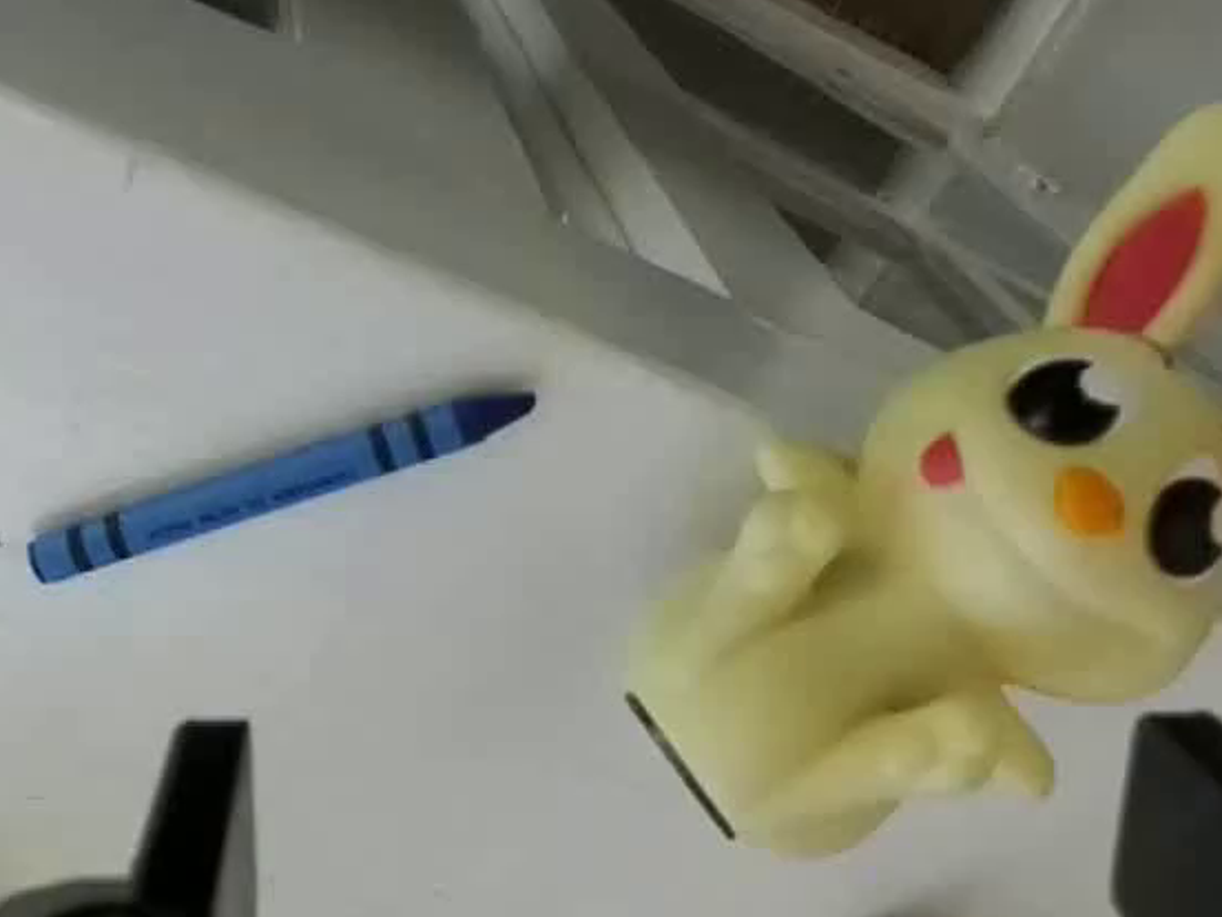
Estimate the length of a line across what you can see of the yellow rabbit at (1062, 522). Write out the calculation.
True size ≈ 5.8 cm
Opposite edges: (925, 368), (1190, 666)
Size in pixels = √((1190 − 925)² + (666 − 368)²) = 399 px
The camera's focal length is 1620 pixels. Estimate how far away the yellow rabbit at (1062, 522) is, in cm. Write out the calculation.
Distance = focal length × true size / size in pixels = 1620 × 5.8 / 399 = 23.5 cm
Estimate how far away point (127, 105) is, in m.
0.25
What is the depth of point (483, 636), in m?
0.29
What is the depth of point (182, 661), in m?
0.29
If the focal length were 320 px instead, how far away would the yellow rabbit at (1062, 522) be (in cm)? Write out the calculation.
Distance = focal length × true size / size in pixels = 320 × 5.8 / 399 = 4.7 cm
